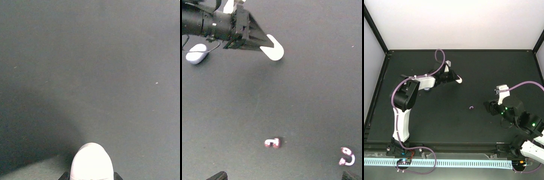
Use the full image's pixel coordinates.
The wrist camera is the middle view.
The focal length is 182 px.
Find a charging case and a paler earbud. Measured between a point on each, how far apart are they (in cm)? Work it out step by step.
Charging case: at (197, 54), depth ≈ 47.5 cm
Paler earbud: at (353, 159), depth ≈ 28.7 cm
Gap in the image plane ≈ 38.8 cm
Depth gap = 47.5 - 28.7 = 18.8 cm
Straight-line distance = √(gap in the image plane² + depth gap²) = √(38.8² + 18.8²) = 43.1 cm
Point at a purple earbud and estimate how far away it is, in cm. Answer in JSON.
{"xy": [276, 142], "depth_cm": 31.8}
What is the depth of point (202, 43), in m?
0.53
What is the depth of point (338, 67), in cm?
40.1
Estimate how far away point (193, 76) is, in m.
0.46
